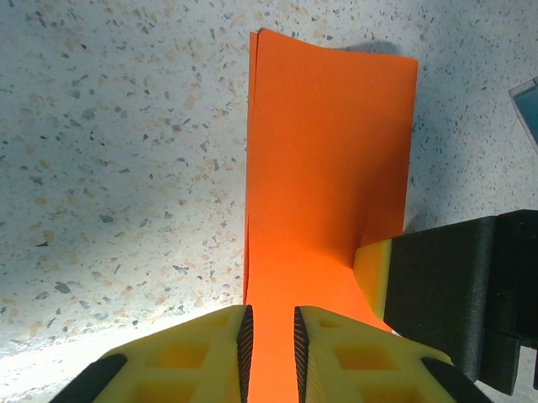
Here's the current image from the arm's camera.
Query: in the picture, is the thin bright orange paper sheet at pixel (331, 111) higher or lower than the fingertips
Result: In the picture, the thin bright orange paper sheet at pixel (331, 111) appears higher than the fingertips.
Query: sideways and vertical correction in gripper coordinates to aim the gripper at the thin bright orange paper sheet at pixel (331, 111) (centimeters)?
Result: Move the gripper 2.7 cm right and 4.0 cm up.
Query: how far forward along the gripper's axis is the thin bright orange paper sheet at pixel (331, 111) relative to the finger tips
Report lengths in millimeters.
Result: Roughly 90 mm ahead of the tips.
